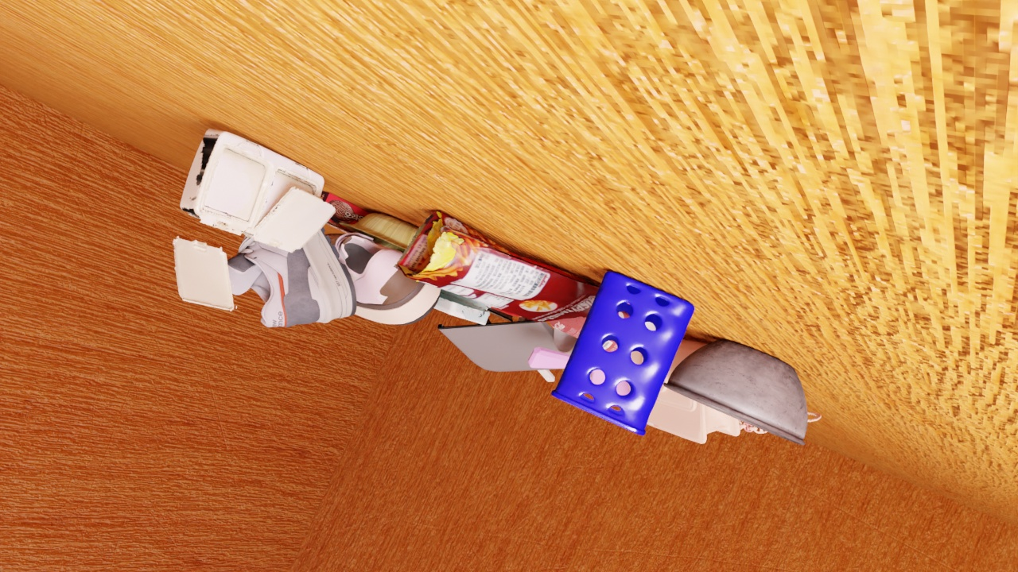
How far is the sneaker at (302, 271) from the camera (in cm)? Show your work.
Edges: (235, 293), (341, 263)
Actual size across the line of sight ~ 13.3 cm
Apparent size = sqrt((341 - 235)**2 + (293 - 263)**2) = 110 px
Focal length ~ 730 px
Distance from the camera = focal length * actual size / apparent size = 730 * 13.3 / 110 = 88.3 cm
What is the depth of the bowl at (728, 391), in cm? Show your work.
Edges: (674, 367), (807, 421)
Actual size across the line of sight ~ 14.5 cm
Apparent size = sqrt((807 - 674)**2 + (421 - 367)**2) = 144 px
Distance from the camera = focal length * actual size / apparent size = 730 * 14.5 / 144 = 73.5 cm
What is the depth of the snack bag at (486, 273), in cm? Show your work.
Edges: (417, 234), (586, 314)
Actual size across the line of sight ~ 19.1 cm
Apparent size = sqrt((586 - 417)**2 + (314 - 234)**2) = 187 px
Distance from the camera = focal length * actual size / apparent size = 730 * 19.1 / 187 = 74.6 cm
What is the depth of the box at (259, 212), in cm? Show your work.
Edges: (277, 152), (215, 308)
Actual size across the line of sight ~ 17.9 cm
Apparent size = sqrt((277 - 215)**2 + (308 - 152)**2) = 168 px
Distance from the camera = focal length * actual size / apparent size = 730 * 17.9 / 168 = 77.8 cm
